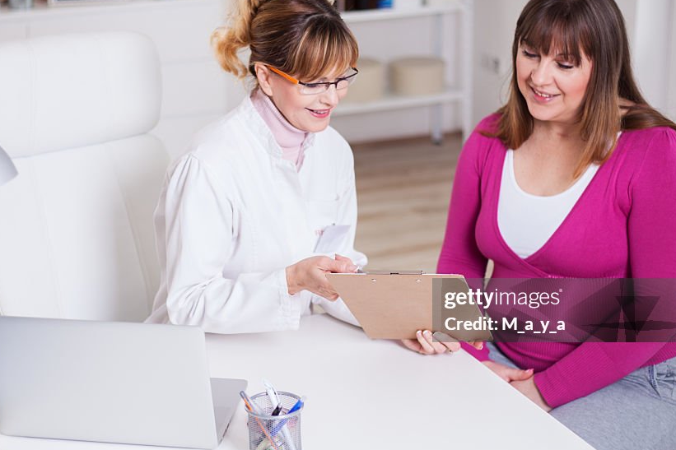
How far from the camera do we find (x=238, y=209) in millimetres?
1888

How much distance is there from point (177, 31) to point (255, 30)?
8.52 ft

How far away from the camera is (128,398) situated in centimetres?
148

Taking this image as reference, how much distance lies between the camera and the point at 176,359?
143 centimetres

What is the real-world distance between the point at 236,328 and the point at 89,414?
373 millimetres

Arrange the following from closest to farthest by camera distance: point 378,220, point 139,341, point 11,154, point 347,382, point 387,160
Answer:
point 139,341
point 347,382
point 11,154
point 378,220
point 387,160

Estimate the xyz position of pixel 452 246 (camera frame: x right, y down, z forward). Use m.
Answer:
(0.26, 0.05, 2.20)

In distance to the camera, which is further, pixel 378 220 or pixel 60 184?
pixel 378 220

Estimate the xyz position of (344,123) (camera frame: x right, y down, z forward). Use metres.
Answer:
(0.04, -0.55, 5.30)

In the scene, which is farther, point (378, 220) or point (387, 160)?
point (387, 160)

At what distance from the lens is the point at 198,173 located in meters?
1.84

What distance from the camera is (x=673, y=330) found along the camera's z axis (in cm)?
193

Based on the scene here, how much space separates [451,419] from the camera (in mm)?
1566

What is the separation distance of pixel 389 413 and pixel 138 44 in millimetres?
1026

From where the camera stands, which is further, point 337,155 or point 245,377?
point 337,155

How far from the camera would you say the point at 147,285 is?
2204mm

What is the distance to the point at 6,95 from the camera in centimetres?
197

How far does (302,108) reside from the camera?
1889 mm

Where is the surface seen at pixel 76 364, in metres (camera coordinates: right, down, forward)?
(-0.39, 0.21, 1.47)

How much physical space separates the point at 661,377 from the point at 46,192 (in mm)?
1314

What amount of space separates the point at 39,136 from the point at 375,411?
3.11ft

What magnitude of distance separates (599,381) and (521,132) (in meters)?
0.55

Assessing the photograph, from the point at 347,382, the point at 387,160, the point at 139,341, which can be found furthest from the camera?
the point at 387,160
